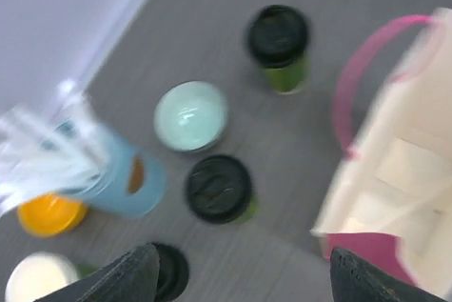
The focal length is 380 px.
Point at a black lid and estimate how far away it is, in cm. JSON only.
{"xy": [279, 31], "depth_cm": 48.5}
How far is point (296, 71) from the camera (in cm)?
52.1
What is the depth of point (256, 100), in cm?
60.3
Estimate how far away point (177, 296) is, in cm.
56.3
